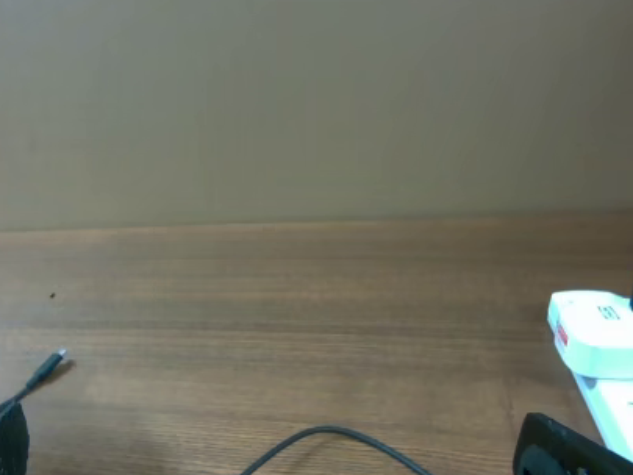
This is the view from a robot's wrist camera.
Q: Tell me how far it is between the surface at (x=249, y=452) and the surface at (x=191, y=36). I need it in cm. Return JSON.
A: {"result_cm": 44.1}
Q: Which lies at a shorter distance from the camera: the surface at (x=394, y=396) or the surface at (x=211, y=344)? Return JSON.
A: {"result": "surface at (x=394, y=396)"}
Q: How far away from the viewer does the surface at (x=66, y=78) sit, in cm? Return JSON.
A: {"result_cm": 58.4}
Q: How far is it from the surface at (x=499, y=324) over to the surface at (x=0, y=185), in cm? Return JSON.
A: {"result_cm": 63.9}
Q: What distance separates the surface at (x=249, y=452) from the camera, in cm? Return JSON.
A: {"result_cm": 31.3}
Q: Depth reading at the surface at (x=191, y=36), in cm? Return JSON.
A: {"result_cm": 55.3}
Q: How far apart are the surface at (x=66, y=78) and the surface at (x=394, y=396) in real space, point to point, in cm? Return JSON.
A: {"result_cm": 51.7}
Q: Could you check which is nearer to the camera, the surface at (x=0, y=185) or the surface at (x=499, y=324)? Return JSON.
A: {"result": "surface at (x=499, y=324)"}
